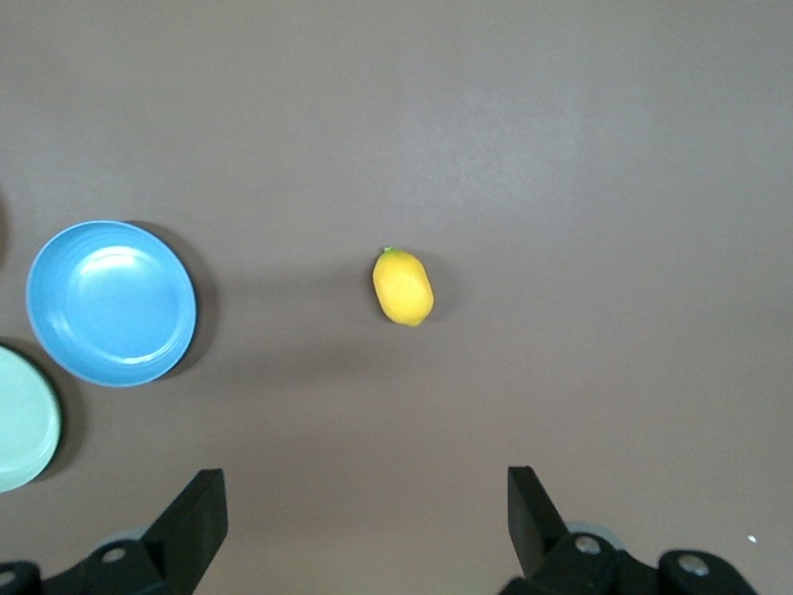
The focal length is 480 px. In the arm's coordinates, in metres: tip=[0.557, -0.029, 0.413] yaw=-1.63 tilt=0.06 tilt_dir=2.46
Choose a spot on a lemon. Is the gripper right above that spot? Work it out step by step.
Lemon: at (403, 288)
Going straight down, the gripper lands at: (398, 299)
Gap right in the image ~ 0.005 m
Gap up in the image ~ 0.011 m
Image right, in the arm's axes = (cos(yaw), sin(yaw)) = (cos(-1.63), sin(-1.63)) = (-0.059, -0.998)
Image up, in the arm's axes = (-sin(yaw), cos(yaw)) = (0.998, -0.059)
Move = gap right * image right + gap up * image up = 0.005 * (-0.059, -0.998) + 0.011 * (0.998, -0.059) = (0.011, -0.006) m
Goal = tip + move = (0.557, -0.029) + (0.011, -0.006) = (0.568, -0.035) m
Length of the move = sqrt(0.011**2 + (-0.006)**2) = 0.013 m
Lined up (within 0.02 m)? 0.013 < 0.02, so yes
